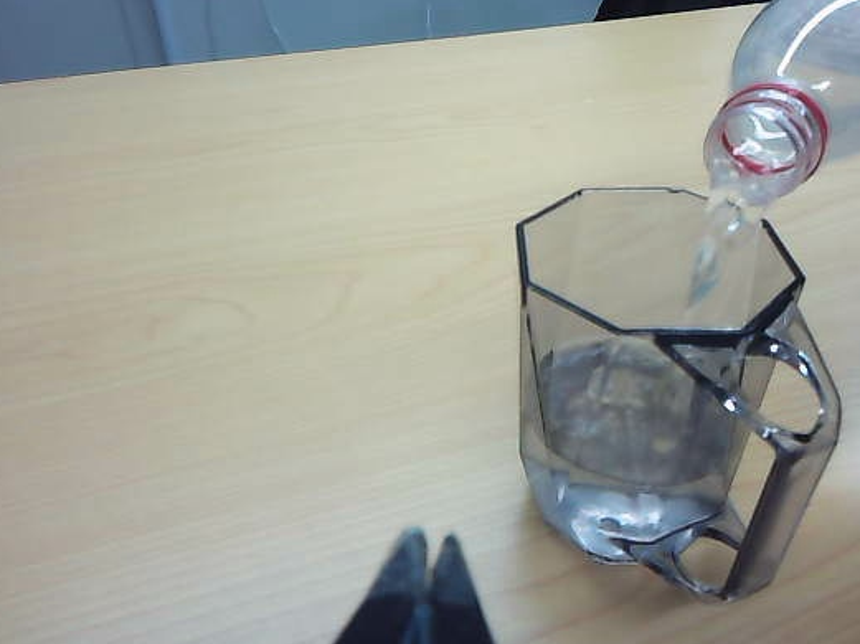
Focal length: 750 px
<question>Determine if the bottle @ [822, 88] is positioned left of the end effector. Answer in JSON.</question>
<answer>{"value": false}</answer>
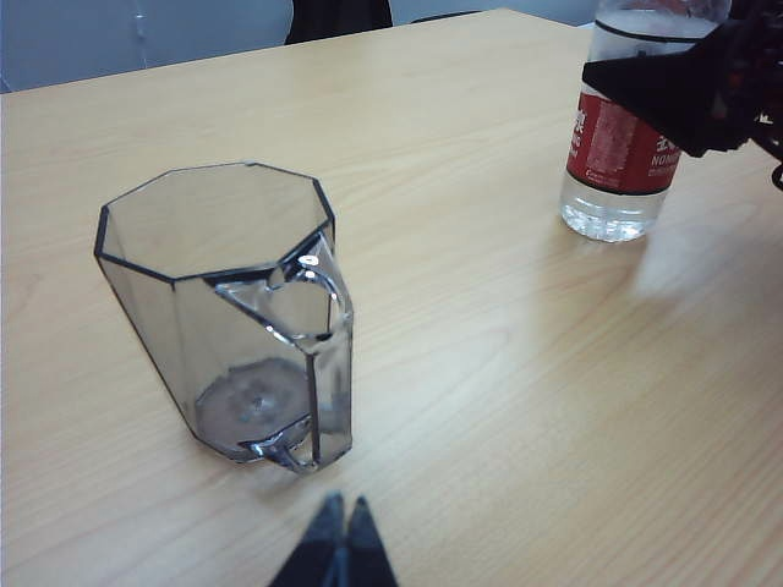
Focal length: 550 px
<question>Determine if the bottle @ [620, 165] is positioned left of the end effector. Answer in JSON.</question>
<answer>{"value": false}</answer>
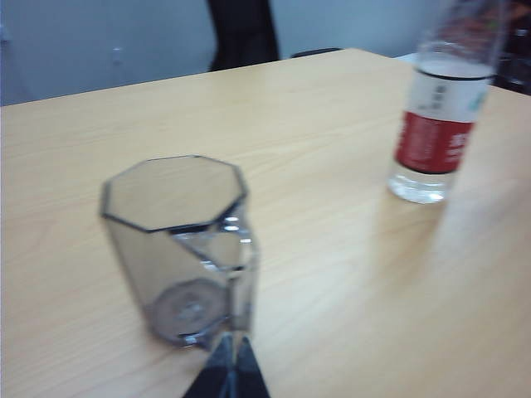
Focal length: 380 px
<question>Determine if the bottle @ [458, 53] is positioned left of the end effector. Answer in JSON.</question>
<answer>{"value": false}</answer>
